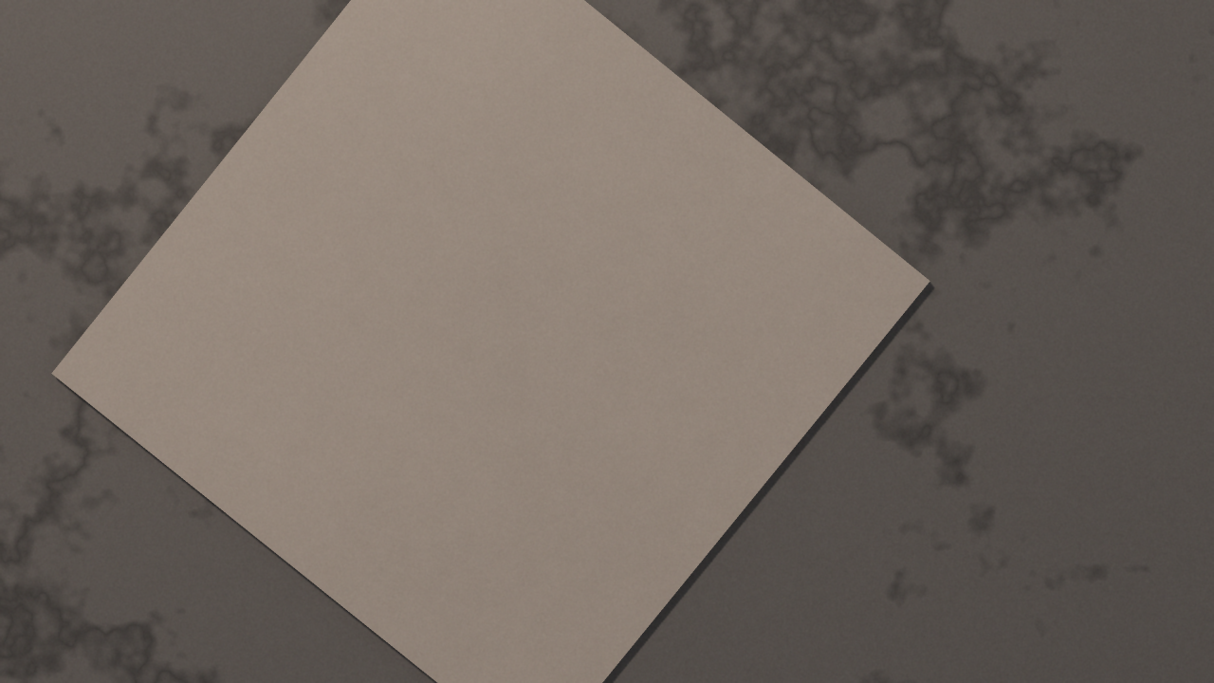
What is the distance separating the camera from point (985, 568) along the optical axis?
2.280 ft

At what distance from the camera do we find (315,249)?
688 mm

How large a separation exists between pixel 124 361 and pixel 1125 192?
0.582ft

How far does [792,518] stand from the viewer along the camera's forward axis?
0.694 m

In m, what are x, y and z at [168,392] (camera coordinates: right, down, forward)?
(-0.077, 0.009, 0.689)

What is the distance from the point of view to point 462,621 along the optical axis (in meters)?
0.692

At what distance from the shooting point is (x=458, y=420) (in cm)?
69.0

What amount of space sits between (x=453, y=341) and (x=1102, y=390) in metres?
0.114

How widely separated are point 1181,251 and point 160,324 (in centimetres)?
17.9

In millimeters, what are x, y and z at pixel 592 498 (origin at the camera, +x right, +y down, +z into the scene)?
(-3, 27, 691)

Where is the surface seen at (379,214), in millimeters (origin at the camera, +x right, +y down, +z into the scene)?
(-40, -22, 687)

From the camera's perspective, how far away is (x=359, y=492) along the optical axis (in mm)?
691

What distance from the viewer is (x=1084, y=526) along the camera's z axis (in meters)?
0.694

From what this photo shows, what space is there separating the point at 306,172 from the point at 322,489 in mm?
55

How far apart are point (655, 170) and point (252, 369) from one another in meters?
0.078

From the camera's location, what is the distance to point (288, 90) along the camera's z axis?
68.6 centimetres

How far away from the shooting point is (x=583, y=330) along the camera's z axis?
689 millimetres

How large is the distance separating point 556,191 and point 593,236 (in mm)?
10
